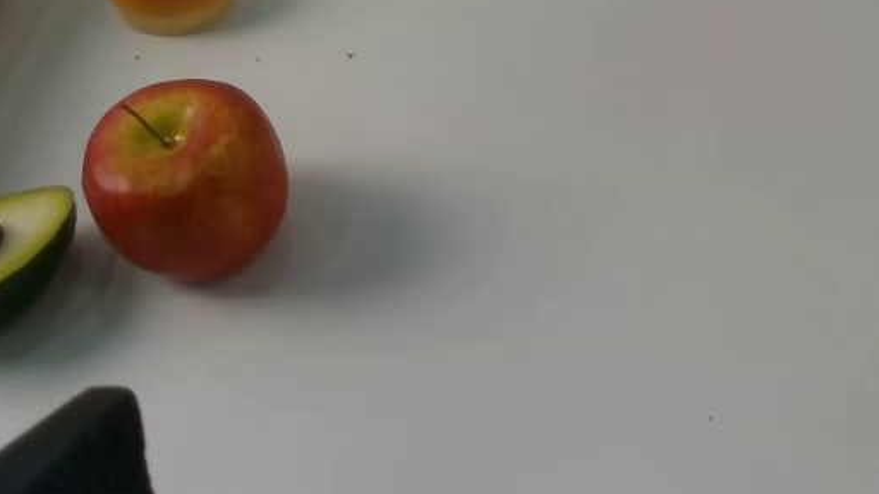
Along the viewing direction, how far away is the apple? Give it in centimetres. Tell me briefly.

Close to 40.1 centimetres.

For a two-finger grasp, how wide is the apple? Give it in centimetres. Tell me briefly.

7.5 centimetres, roughly.

